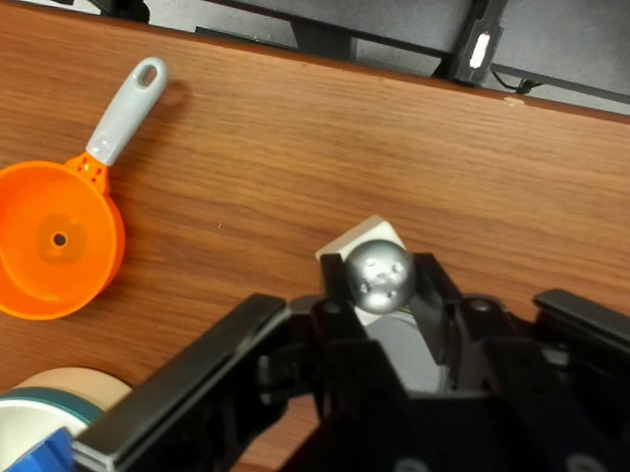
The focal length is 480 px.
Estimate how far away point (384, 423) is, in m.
0.078
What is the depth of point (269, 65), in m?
0.276
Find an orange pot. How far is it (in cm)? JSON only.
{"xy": [42, 235], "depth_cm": 29.7}
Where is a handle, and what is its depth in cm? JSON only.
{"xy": [136, 97], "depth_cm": 25.7}
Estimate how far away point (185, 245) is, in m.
0.293
